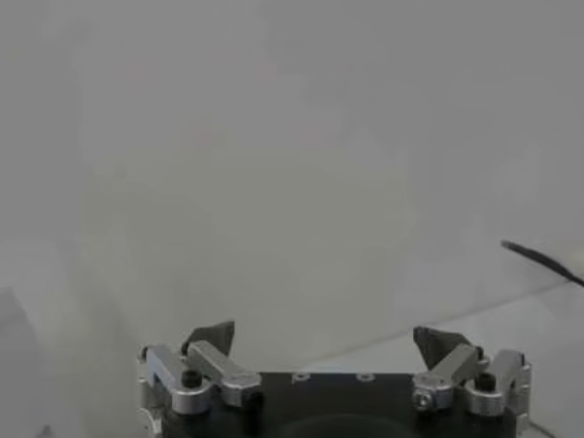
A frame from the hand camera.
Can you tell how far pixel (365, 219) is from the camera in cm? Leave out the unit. 65.9
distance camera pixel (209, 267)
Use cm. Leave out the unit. 68.9
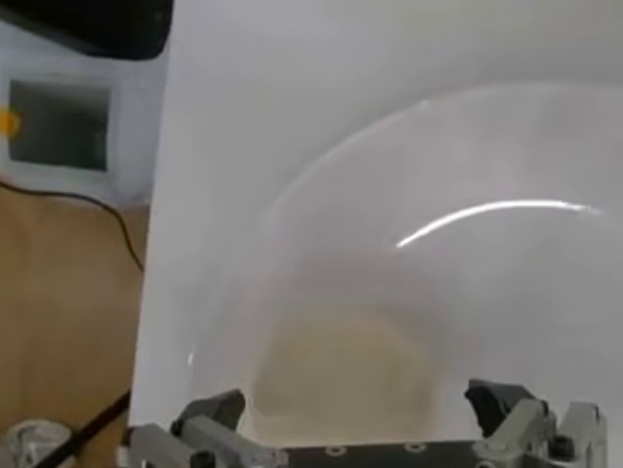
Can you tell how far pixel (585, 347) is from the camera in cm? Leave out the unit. 24.1
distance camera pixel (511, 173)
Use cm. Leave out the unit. 24.3
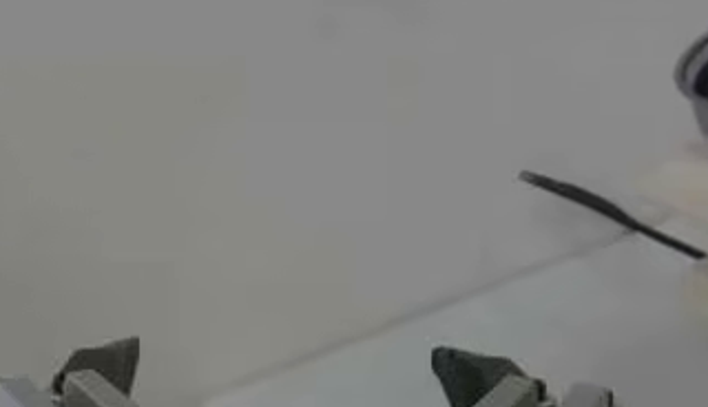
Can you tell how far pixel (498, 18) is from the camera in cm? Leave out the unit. 64.9
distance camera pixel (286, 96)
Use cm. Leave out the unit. 63.2
